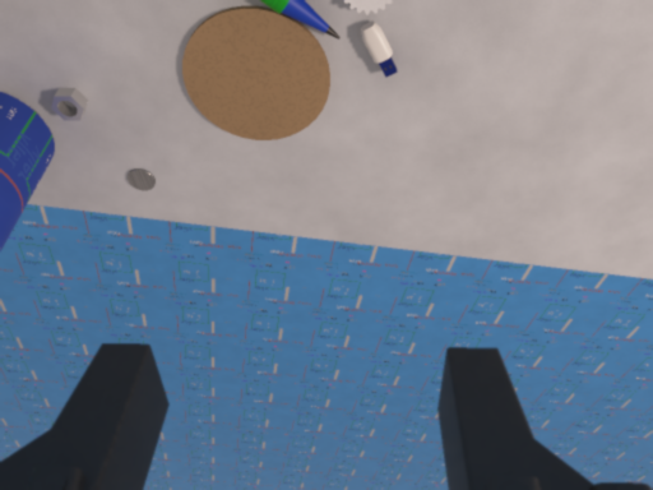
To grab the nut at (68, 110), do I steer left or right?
left
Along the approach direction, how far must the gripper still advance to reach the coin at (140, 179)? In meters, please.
0.303 m
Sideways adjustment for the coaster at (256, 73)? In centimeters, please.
5.1 cm to the left
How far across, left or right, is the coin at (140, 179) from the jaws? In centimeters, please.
14.9 cm to the left
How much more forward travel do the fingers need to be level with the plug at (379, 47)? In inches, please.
11.0 in
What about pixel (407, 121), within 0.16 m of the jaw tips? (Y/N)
N
